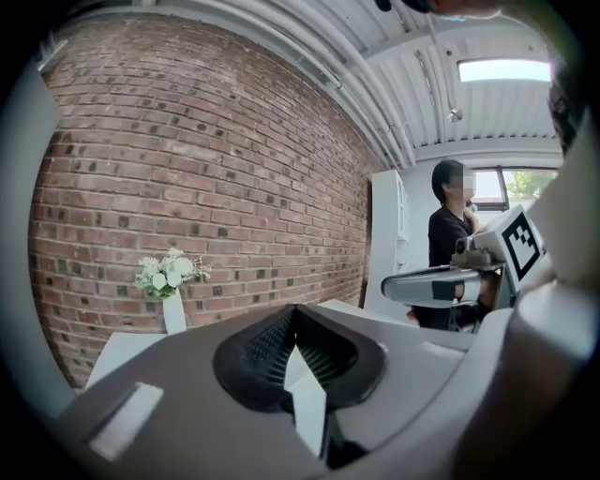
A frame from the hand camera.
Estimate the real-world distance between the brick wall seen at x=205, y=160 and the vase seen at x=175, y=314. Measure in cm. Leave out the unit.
57.1
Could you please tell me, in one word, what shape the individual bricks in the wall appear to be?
Rectangular
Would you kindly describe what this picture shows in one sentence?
A wide-angle view of a room shows a brick wall, white flowers in a white vase, a person in dark clothing on the right, and part of a gripper device in the foreground.
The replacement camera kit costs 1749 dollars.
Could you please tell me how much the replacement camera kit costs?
The replacement camera kit costs 1749 dollars.
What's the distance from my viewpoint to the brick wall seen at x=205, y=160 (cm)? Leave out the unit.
45.2
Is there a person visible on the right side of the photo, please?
Yes, a person with dark hair and dark clothing is visible on the right side.
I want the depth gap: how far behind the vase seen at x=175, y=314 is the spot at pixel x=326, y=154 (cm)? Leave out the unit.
58.2
